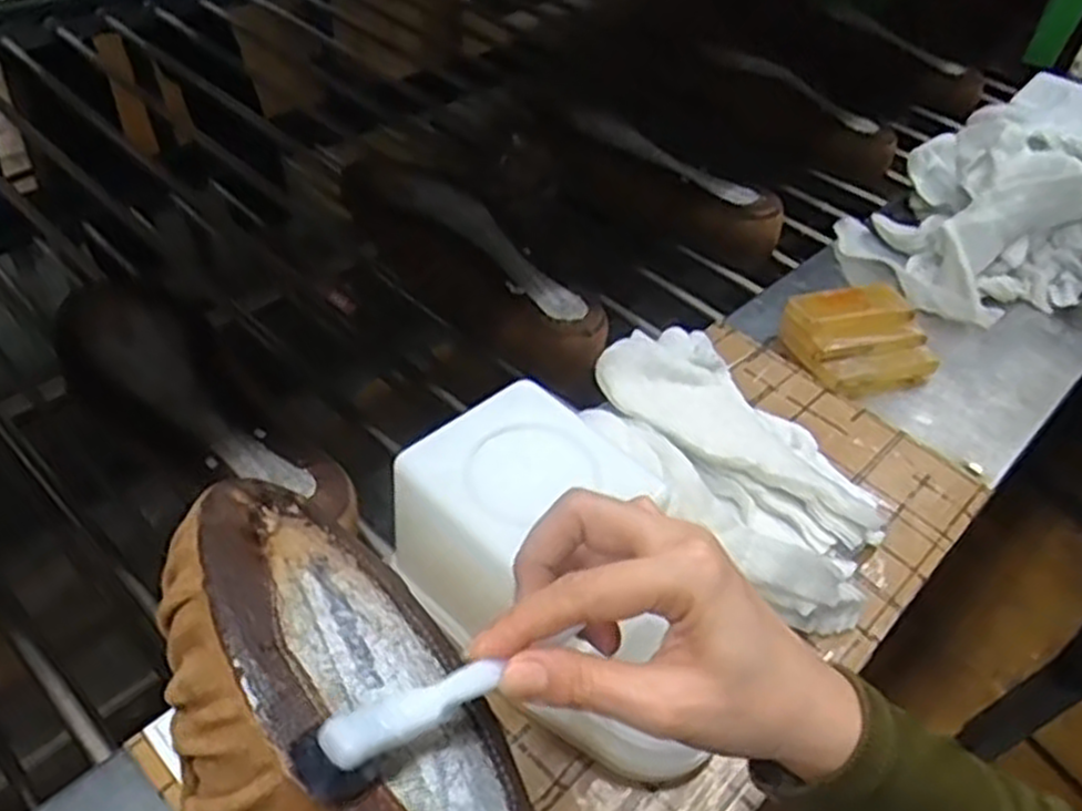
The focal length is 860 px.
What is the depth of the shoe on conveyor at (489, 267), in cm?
72.0
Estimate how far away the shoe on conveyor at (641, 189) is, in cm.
83.0
